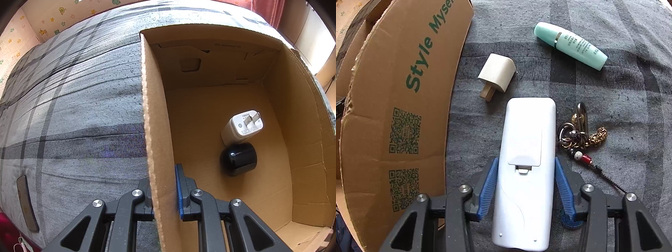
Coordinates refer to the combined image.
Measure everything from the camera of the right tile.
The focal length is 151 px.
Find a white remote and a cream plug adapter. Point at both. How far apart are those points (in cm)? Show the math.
White remote: pixel (527, 171), depth ≈ 10.1 cm
Cream plug adapter: pixel (497, 72), depth ≈ 13.0 cm
Offset across the image ≈ 8.3 cm
Depth offset = 13.0 − 10.1 = 2.9 cm
Total distance = √(offset across the image² + depth offset²) = √(8.3² + 2.9²) = 8.8 cm
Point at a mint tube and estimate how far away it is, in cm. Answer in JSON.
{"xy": [571, 46], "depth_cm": 13.6}
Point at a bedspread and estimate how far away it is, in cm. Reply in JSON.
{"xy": [639, 98], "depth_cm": 13.2}
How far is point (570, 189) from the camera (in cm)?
7.5
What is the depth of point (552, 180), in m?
0.102
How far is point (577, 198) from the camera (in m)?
0.068
